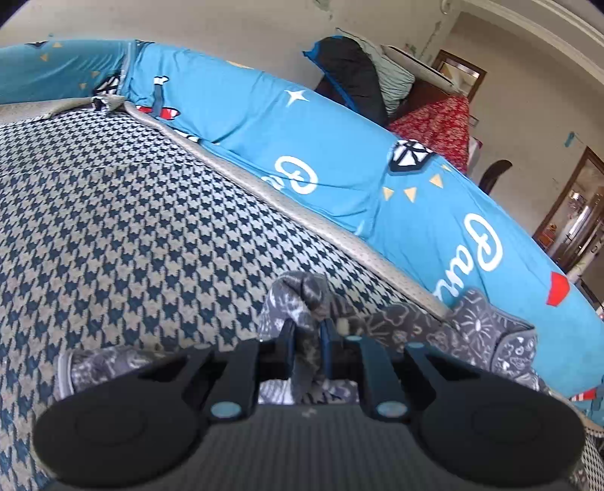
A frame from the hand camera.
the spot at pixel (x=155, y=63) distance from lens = 18.1 in
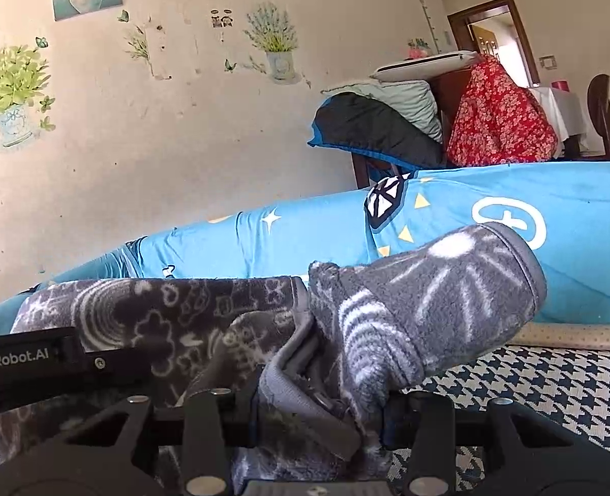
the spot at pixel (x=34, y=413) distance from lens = 5.2 in
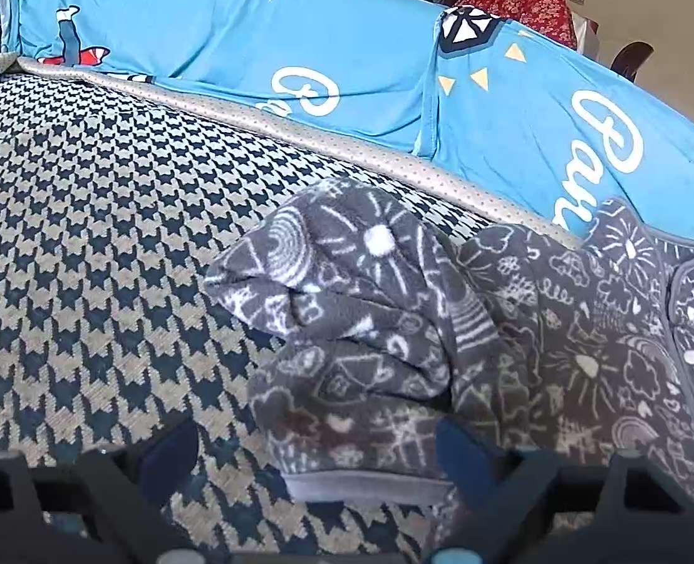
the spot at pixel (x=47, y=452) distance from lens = 5.8 in
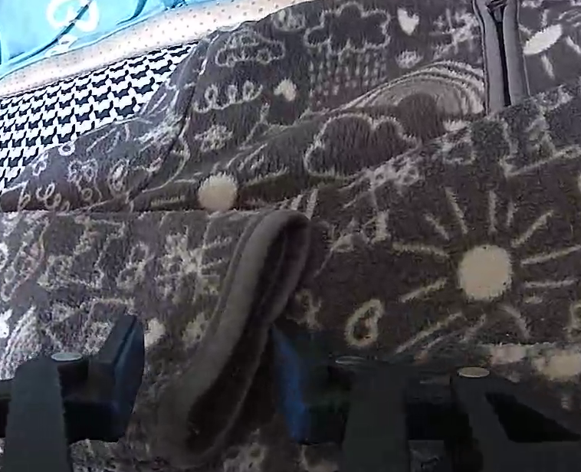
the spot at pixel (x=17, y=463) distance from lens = 2.4 in
